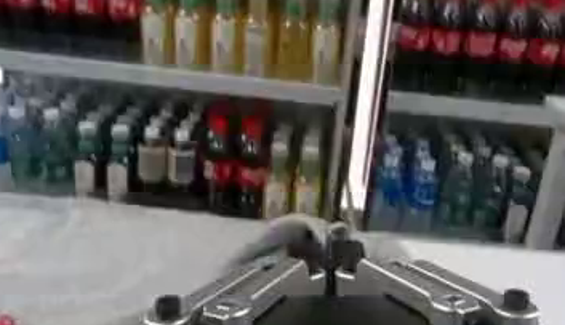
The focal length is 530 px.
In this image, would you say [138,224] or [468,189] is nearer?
[138,224]

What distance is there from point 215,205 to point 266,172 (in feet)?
0.471

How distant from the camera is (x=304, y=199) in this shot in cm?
120.4

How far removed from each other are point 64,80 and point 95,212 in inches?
43.01

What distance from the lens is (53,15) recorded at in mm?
1114

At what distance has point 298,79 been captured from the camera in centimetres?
113.1

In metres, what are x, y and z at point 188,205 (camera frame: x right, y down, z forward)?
(-0.214, 0.097, 1.233)

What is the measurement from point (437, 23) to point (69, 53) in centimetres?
77.9

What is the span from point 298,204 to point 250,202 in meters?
0.112

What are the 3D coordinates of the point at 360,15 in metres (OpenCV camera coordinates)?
(0.146, -0.274, 0.967)

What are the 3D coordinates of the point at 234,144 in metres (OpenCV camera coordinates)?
(-0.107, -0.041, 1.204)

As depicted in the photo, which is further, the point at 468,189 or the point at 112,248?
the point at 468,189

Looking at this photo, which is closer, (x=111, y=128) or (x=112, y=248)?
(x=112, y=248)

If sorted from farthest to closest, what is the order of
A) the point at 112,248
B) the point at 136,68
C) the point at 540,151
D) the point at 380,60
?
1. the point at 540,151
2. the point at 136,68
3. the point at 380,60
4. the point at 112,248

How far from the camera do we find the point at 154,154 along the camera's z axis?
1.186 m

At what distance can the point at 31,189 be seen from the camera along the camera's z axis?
4.085ft

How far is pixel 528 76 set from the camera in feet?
3.615

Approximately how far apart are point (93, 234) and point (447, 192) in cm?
95.0

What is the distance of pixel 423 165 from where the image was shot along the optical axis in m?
1.170

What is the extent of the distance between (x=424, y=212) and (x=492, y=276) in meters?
0.845

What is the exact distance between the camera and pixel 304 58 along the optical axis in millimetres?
1115

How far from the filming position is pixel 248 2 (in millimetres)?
1094

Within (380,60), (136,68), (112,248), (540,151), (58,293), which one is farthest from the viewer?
(540,151)
